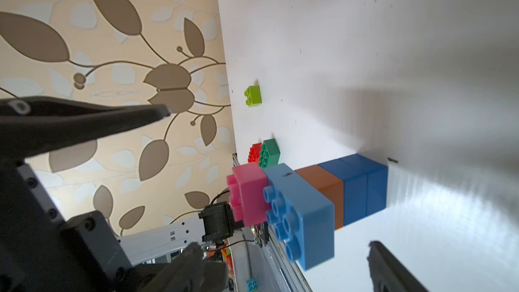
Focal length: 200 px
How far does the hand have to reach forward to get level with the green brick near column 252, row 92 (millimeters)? 284 mm or so.
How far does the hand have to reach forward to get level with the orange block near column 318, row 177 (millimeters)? 40 mm or so.
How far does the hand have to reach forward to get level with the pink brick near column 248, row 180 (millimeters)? 43 mm or so.
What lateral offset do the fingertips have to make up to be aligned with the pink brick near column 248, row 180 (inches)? Something like 0.8 in left.
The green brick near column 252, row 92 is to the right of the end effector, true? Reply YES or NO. NO
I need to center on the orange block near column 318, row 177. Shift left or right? Right.
